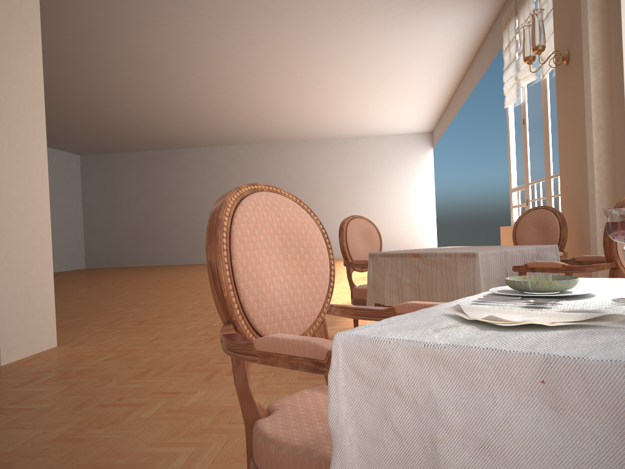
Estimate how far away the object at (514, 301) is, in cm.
81.5
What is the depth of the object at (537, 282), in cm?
92.6
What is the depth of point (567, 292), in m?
0.923
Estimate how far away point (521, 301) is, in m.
0.835
